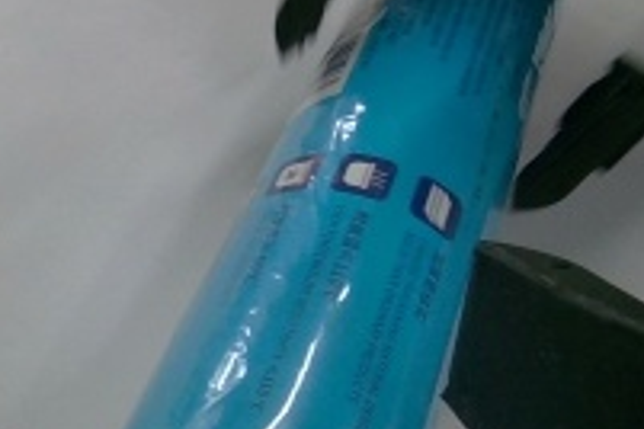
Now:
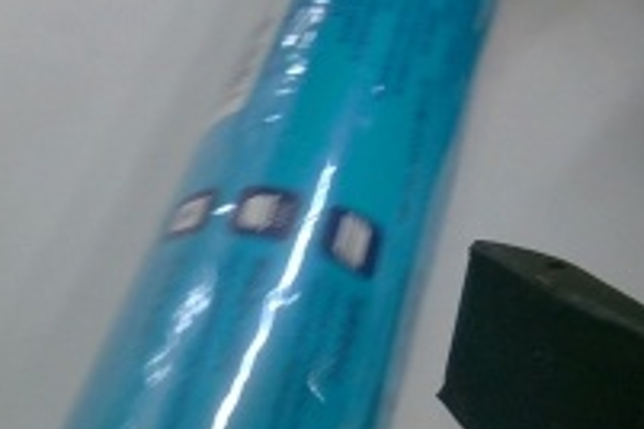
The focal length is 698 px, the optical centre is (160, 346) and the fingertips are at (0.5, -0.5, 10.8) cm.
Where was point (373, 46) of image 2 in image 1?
[457, 51]
